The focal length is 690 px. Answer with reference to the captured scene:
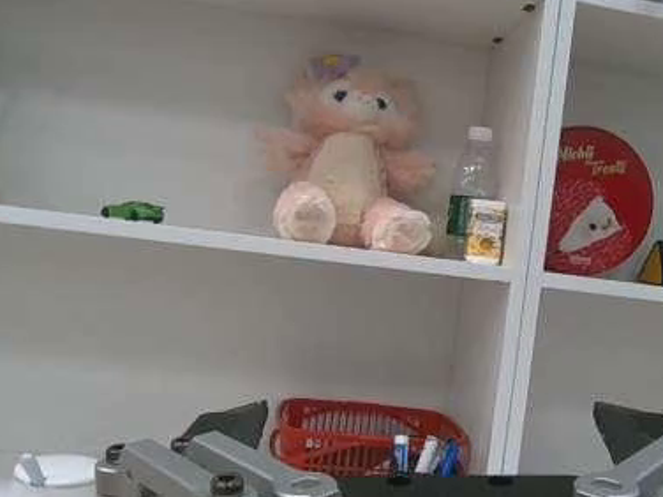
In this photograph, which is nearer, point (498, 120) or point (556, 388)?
point (498, 120)

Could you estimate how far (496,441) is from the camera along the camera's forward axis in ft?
2.65

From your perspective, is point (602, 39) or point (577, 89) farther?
point (577, 89)

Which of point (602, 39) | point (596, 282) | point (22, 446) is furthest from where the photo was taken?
point (22, 446)

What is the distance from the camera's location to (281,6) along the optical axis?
97.9cm

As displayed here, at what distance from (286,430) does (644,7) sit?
2.231 ft

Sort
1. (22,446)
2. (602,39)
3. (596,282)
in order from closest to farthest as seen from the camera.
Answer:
(596,282), (602,39), (22,446)

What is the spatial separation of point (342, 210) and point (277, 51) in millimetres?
287

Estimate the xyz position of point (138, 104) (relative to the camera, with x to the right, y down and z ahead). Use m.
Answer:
(-0.273, -0.205, 1.017)

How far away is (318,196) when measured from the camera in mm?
815

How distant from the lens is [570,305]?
1.05 meters

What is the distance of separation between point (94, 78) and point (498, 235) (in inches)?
23.98

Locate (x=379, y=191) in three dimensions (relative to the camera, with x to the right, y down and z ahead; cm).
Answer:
(6.6, -7.6, 91.9)

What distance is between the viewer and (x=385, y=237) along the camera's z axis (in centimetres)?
83.8

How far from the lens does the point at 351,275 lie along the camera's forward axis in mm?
1033

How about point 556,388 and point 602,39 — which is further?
point 556,388

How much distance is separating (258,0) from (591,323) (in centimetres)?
69.3

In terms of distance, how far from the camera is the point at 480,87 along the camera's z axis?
40.87 inches

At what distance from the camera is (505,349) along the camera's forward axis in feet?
2.64

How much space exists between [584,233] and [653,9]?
0.32 metres

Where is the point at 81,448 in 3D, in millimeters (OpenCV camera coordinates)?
(-352, 286, 1012)

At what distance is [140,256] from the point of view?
1.02m

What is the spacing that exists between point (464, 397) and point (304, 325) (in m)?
0.26
